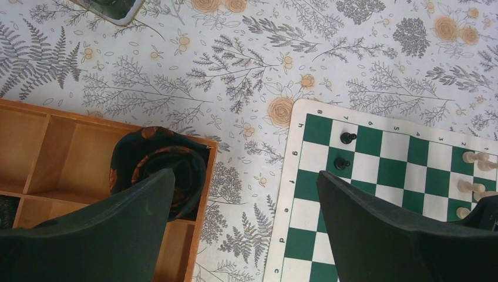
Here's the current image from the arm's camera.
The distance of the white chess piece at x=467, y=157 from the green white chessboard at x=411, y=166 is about eight centimetres.
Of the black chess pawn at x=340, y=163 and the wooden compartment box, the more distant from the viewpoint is the black chess pawn.
